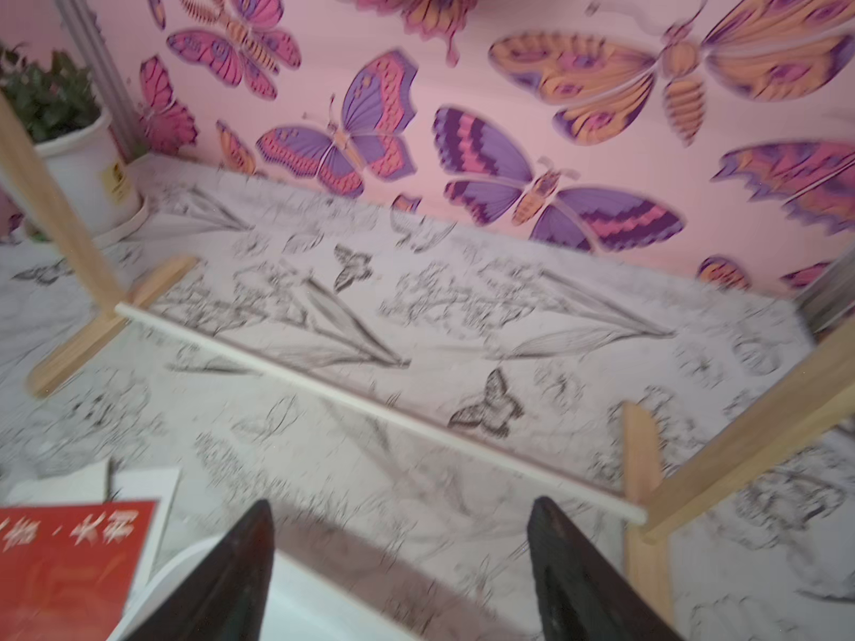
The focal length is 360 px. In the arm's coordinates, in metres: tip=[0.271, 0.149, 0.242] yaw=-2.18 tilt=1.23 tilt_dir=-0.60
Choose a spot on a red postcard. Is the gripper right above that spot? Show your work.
Red postcard: at (37, 573)
Where the gripper would land: (405, 629)
Offset right in the picture ≈ -0.284 m
Offset up in the picture ≈ 0.026 m
Picture right, in the arm's axes = (cos(yaw), sin(yaw)) = (cos(-2.18), sin(-2.18)) = (-0.572, -0.820)
Picture up, in the arm's axes = (-sin(yaw), cos(yaw)) = (0.820, -0.572)
Move = offset right · picture right + offset up · picture up = -0.284 · (-0.572, -0.820) + 0.026 · (0.820, -0.572) = (0.184, 0.218) m
Target = tip + move = (0.271, 0.149) + (0.184, 0.218) = (0.455, 0.367) m
Length of the move = √(0.184² + 0.218²) = 0.285 m
Lined up (within 0.02 m)? 0.285 ≥ 0.02, so no
